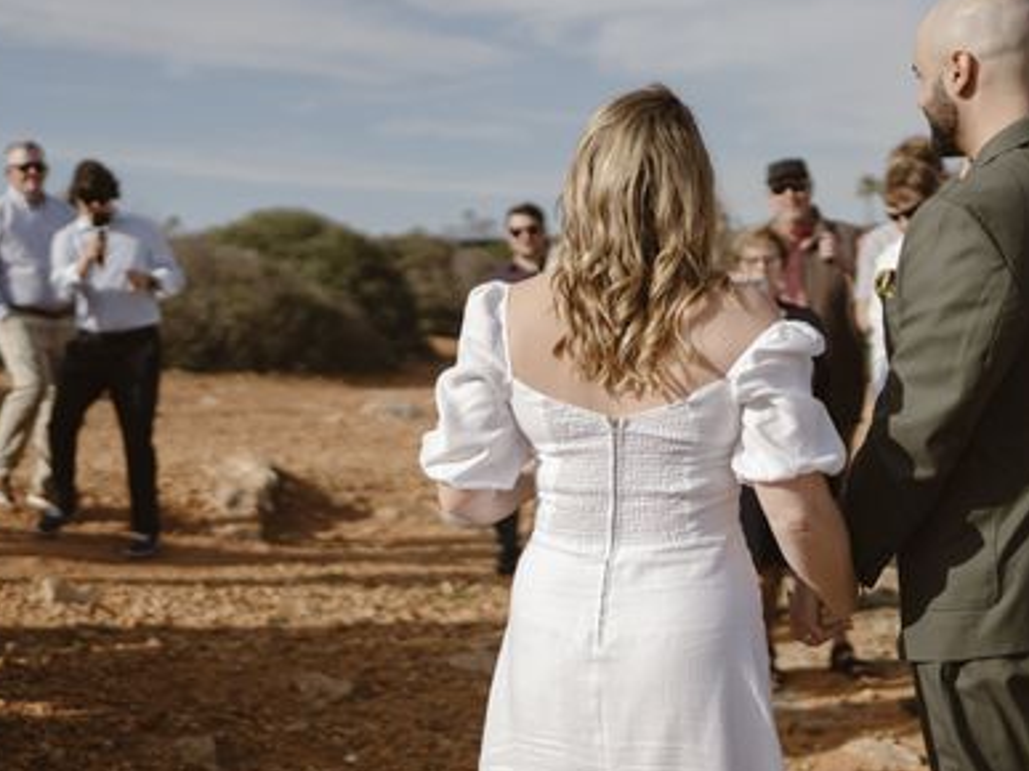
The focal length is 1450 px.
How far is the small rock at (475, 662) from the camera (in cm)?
682.4
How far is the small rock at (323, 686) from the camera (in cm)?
625.0
